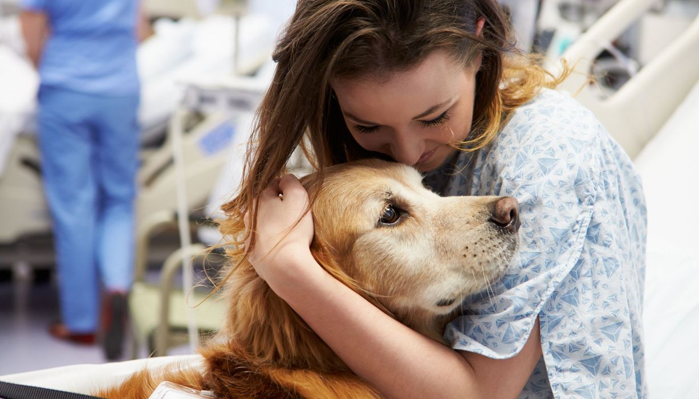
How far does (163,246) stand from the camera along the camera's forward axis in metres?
4.12

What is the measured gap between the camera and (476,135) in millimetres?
1179

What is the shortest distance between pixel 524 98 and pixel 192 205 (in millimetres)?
2838

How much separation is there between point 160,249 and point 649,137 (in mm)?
3034

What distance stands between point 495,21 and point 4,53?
3527 millimetres

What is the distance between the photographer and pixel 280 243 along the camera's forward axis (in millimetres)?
983

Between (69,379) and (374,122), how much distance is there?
757mm

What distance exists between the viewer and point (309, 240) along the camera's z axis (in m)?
1.05

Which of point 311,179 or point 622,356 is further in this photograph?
point 311,179

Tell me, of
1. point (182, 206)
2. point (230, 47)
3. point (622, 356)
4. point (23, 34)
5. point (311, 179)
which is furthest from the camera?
point (230, 47)

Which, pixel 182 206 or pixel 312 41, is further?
pixel 182 206

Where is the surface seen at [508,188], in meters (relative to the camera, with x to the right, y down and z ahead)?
(0.26, -0.02, 1.05)

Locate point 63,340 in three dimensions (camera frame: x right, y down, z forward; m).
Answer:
(-1.52, 0.75, 3.36)

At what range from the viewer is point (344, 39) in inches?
40.1

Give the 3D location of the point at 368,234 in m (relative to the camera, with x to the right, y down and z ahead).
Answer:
(0.03, 0.06, 1.11)

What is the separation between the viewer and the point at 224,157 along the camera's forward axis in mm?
3732

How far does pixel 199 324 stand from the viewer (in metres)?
2.30

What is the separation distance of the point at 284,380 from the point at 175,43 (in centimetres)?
336

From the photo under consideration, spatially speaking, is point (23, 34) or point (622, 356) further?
point (23, 34)

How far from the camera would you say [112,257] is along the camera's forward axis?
344 centimetres

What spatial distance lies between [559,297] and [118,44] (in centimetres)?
296

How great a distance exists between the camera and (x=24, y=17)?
3.14m

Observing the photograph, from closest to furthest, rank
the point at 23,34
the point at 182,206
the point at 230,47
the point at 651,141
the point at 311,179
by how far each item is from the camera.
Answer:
the point at 311,179
the point at 651,141
the point at 182,206
the point at 23,34
the point at 230,47
